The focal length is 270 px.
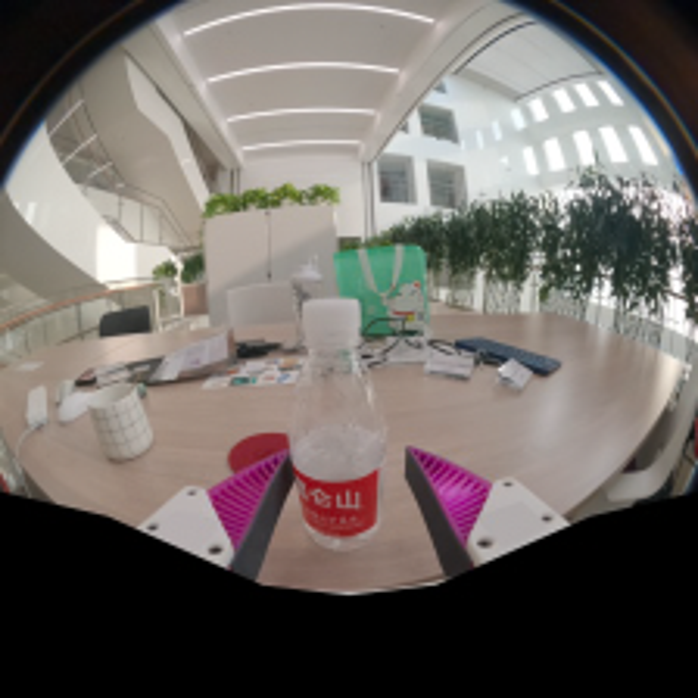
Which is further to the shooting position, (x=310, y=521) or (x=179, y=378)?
(x=179, y=378)

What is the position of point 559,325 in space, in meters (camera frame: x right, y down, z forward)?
(0.907, -0.095, 0.919)

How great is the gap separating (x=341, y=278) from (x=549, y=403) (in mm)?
590

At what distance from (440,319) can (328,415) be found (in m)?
0.985

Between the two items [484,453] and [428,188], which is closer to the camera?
[484,453]

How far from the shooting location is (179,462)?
0.241 meters

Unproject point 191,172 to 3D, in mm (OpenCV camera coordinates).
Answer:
(-3204, -3515, 3878)

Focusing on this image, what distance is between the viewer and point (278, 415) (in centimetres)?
36.1

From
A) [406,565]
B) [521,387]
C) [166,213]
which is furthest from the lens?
[166,213]

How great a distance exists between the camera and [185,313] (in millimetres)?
2842

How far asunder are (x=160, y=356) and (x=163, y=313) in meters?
3.087

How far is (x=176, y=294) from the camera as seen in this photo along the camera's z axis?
2.854 metres

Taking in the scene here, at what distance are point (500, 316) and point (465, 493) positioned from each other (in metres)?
1.202

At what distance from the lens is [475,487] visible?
0.095 metres

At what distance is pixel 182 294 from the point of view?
2.779 meters

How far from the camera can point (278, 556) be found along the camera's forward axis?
14.8cm

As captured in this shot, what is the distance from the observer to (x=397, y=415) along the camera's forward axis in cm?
35.4

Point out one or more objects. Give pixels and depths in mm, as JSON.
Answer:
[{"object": "long wooden table", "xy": [562, 369], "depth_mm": 464}]
